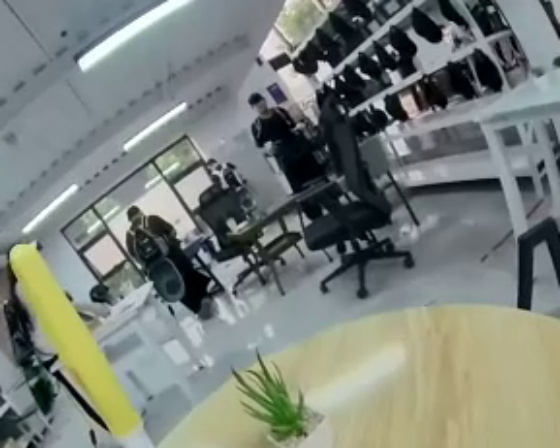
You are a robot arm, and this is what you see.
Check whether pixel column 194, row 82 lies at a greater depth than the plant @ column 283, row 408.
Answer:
yes
